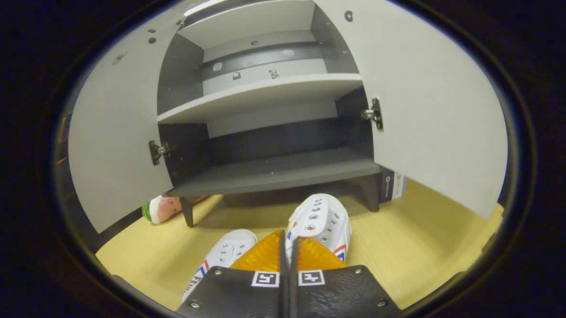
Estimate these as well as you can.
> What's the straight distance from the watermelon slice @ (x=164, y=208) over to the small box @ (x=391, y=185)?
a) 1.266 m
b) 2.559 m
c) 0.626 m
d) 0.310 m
c)
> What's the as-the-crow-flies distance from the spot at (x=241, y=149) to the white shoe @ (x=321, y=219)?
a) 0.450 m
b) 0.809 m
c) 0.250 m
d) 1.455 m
a)
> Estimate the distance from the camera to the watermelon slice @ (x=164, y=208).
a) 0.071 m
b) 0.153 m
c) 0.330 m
c)
